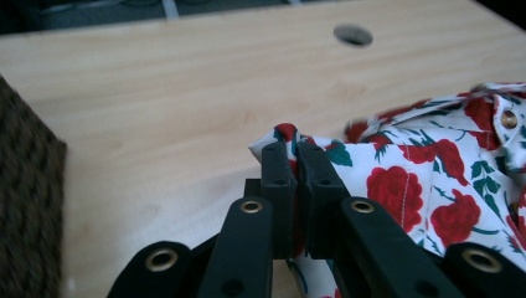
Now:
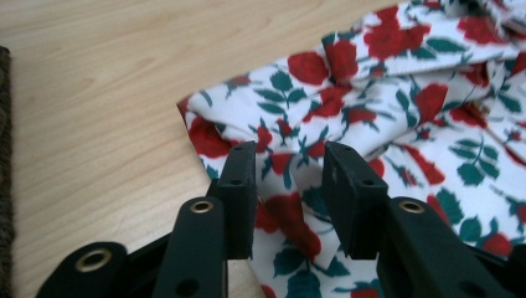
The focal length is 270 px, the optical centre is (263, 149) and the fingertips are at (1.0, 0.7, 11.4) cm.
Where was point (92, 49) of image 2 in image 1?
[156, 154]
